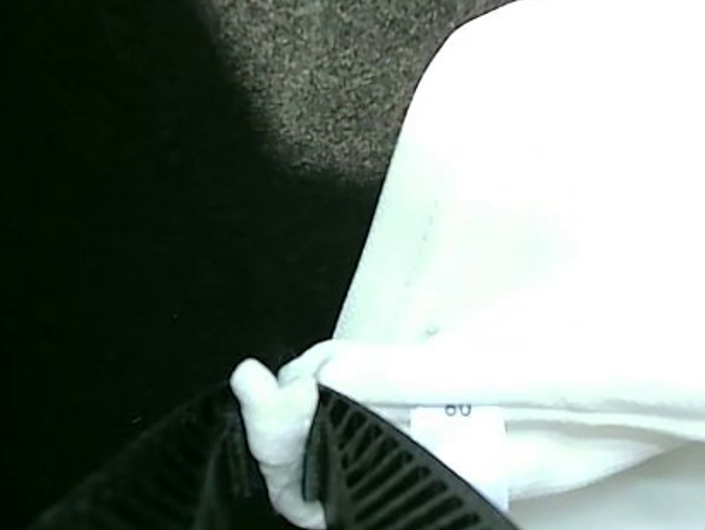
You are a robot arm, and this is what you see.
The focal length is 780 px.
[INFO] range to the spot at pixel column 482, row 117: 135 millimeters.
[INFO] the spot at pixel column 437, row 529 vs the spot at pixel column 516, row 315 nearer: The spot at pixel column 437, row 529.
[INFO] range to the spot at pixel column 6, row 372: 169 millimeters.
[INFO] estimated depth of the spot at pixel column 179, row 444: 109 millimeters.
